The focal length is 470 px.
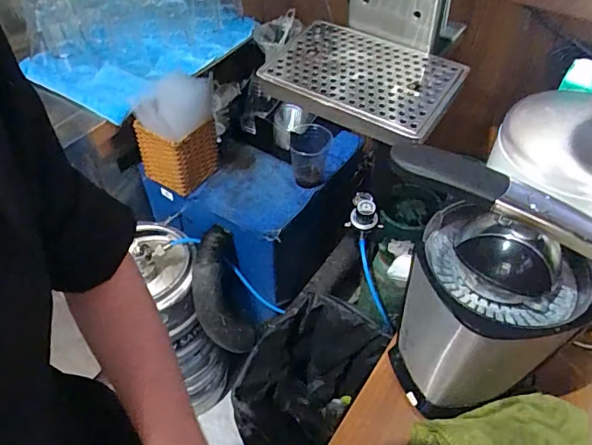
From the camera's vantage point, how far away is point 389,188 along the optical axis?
3.261 ft

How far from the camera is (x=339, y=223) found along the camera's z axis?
1.119 metres

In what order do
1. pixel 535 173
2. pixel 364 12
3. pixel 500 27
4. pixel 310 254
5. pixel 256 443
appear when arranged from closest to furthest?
pixel 535 173
pixel 364 12
pixel 500 27
pixel 256 443
pixel 310 254

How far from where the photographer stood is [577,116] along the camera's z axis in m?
0.560

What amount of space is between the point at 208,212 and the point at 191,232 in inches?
3.10

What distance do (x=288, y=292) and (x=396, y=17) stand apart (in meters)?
0.724

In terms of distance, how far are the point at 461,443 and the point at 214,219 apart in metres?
0.654

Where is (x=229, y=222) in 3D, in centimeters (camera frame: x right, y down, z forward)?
(-13.8, 0.1, 97.6)

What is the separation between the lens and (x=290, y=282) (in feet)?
3.833

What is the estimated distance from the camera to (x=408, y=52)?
0.611 meters

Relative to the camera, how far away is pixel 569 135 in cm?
54.9

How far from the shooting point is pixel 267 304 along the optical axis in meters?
1.073

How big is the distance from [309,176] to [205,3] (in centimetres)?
44.5

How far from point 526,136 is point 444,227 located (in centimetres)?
16.7

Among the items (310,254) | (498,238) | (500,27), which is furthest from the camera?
(310,254)

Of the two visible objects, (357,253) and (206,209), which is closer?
(206,209)

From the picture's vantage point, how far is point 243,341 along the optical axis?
1.012 metres

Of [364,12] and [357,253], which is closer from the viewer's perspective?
[364,12]

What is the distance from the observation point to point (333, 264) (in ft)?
3.729

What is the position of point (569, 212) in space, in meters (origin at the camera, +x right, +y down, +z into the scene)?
(0.229, -0.008, 0.392)

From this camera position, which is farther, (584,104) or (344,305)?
(344,305)

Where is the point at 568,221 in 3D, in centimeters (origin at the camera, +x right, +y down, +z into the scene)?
(22.6, -0.1, 38.9)

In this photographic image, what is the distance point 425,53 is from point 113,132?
64.2cm
